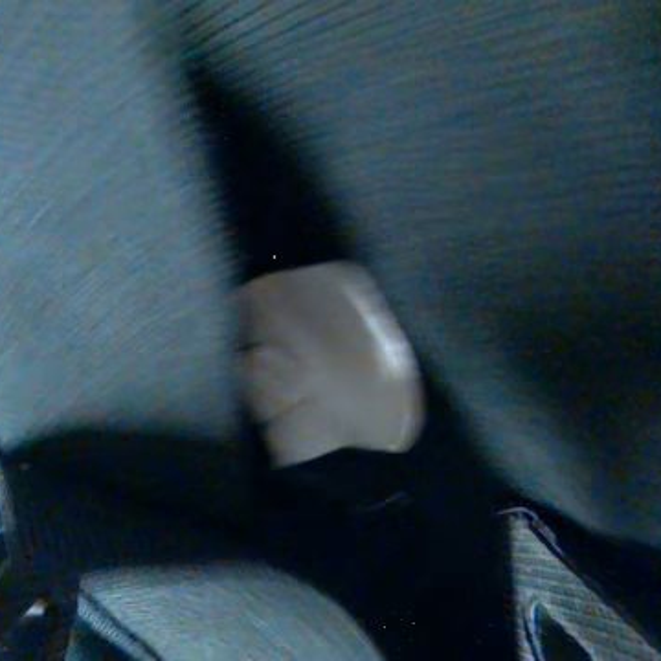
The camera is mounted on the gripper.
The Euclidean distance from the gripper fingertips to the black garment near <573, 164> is 68 mm.
